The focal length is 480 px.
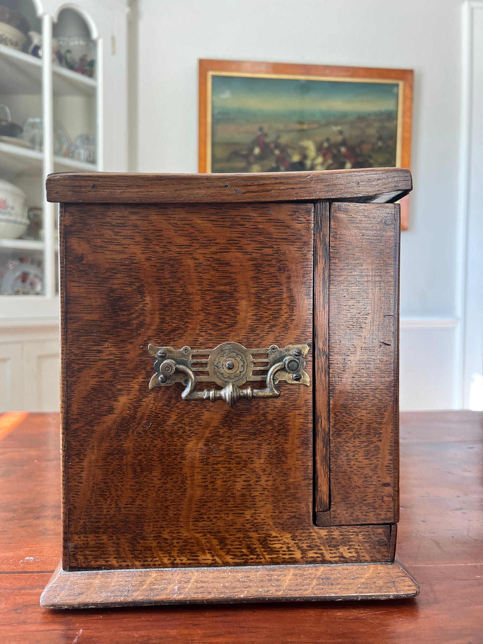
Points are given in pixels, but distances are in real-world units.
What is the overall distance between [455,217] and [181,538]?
2875mm

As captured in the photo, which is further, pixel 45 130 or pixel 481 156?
pixel 481 156

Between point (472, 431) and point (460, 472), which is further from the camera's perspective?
point (472, 431)

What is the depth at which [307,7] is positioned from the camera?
2.62 m

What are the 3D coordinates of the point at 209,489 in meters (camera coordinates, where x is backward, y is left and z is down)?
(-0.44, 0.03, 0.15)

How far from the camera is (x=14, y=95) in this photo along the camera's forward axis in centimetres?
205

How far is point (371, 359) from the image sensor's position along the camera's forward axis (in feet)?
1.49

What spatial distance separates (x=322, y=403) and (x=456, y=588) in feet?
0.65

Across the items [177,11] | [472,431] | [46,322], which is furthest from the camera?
[177,11]

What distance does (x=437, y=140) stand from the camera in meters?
2.82

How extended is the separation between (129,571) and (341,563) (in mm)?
196

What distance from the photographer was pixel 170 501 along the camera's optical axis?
44cm

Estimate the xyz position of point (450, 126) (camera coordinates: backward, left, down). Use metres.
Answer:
(-2.83, -1.22, -1.14)

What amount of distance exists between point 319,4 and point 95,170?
152cm

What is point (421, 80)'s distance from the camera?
9.12ft

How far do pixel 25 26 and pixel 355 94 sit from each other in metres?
1.67

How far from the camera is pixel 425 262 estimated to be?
112 inches

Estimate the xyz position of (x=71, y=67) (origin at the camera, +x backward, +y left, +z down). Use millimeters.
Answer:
(-2172, 762, -1143)

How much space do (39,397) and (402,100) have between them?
2.45 m

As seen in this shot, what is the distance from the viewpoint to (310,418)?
0.45 metres

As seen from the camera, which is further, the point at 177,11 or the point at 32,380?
the point at 177,11

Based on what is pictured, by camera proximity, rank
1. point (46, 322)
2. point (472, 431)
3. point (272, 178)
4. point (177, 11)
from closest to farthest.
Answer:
point (272, 178), point (472, 431), point (46, 322), point (177, 11)

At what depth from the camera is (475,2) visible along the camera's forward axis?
9.07 feet
